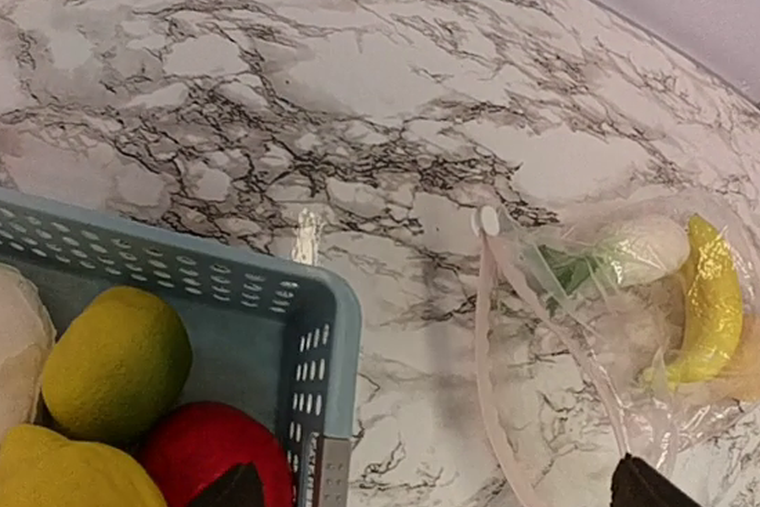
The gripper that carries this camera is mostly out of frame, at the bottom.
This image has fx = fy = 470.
The gap between the jaw tips and the basket at (272, 322) is about 174 millimeters.
The left-right offset of the lemon at (118, 366) with respect to the end effector is 120 millimeters to the left.
Measured from the camera, the lemon at (118, 366) is 145 millimeters away.
